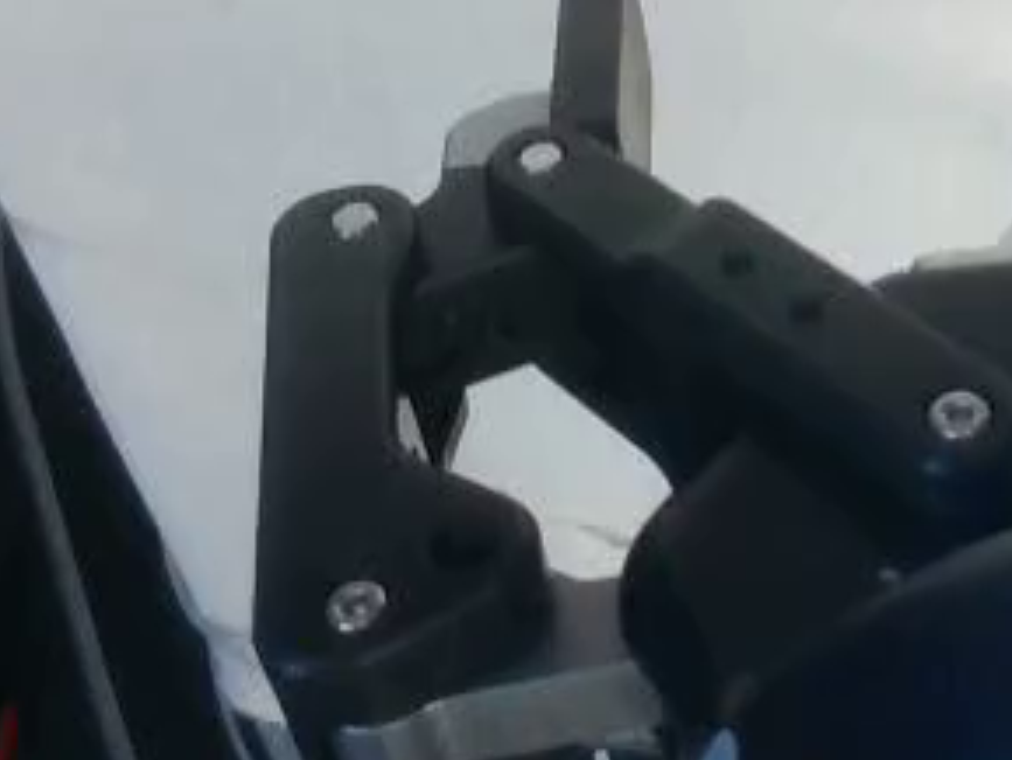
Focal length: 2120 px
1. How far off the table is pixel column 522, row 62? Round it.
0 cm
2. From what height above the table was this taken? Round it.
52 cm
